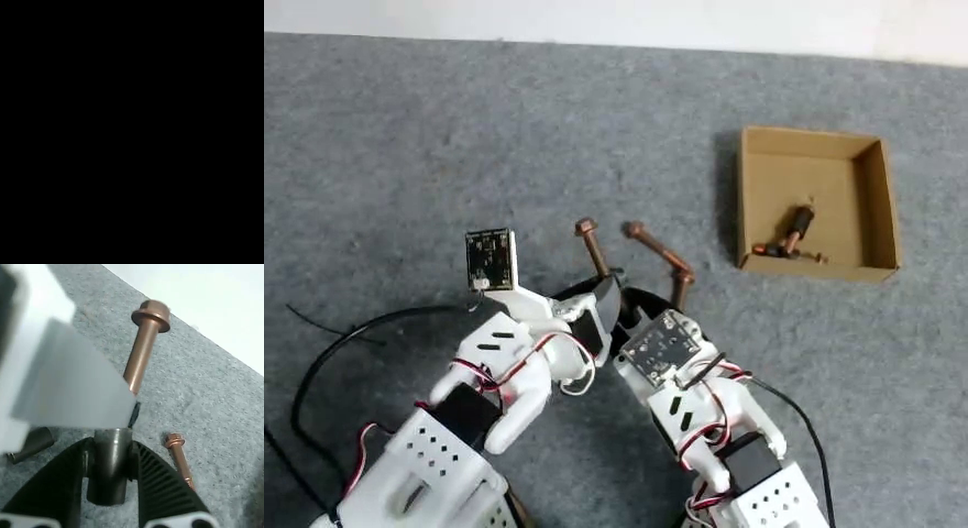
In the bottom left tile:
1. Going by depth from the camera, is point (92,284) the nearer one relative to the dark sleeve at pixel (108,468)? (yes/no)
no
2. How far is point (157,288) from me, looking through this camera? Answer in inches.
18.3in
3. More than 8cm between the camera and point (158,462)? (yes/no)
yes
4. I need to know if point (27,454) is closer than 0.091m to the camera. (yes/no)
no
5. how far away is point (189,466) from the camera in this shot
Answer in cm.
24.2cm
